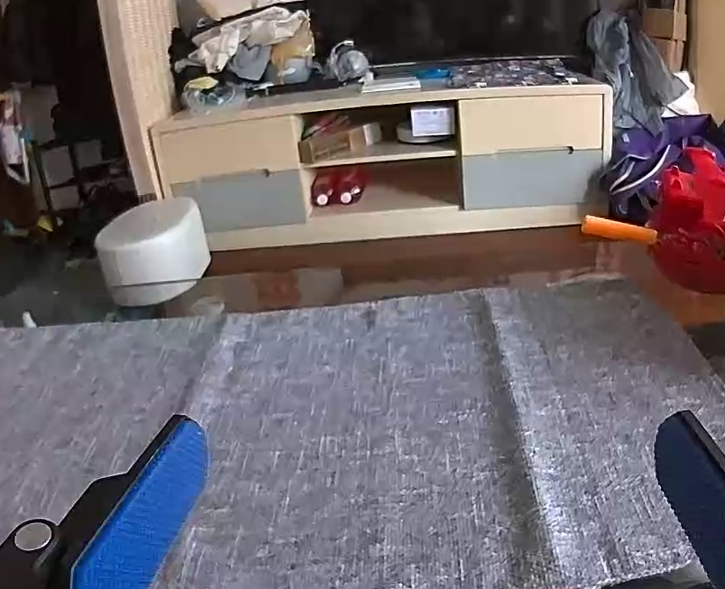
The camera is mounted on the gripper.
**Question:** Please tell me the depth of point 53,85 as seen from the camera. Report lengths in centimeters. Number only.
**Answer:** 194.6

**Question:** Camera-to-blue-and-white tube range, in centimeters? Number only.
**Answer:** no blue-and-white tube visible

